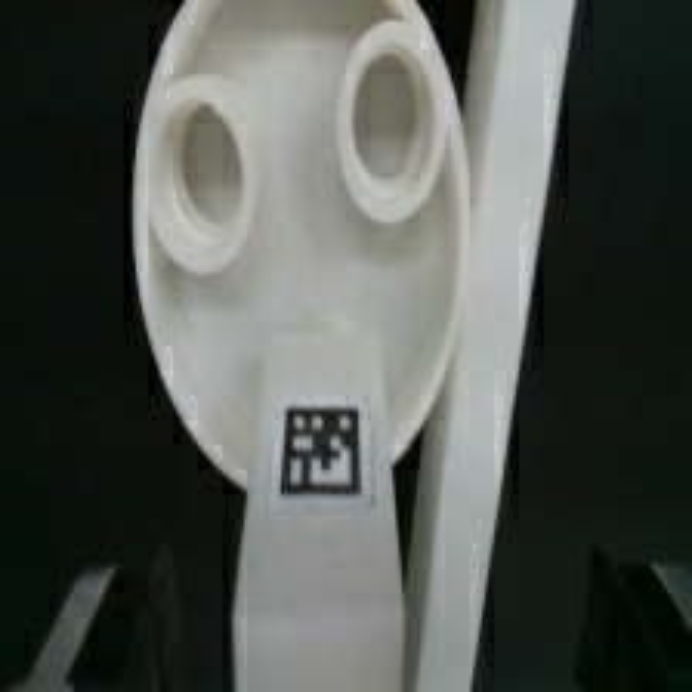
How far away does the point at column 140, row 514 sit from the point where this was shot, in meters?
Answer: About 0.193 meters from the camera.
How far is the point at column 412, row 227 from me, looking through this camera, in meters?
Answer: That's 0.168 meters.
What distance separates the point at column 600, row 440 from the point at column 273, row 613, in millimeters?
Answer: Approximately 151 millimeters.
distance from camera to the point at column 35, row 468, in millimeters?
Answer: That's 188 millimeters.
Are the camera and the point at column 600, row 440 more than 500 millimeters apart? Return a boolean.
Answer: False
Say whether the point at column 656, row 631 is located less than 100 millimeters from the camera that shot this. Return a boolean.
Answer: True
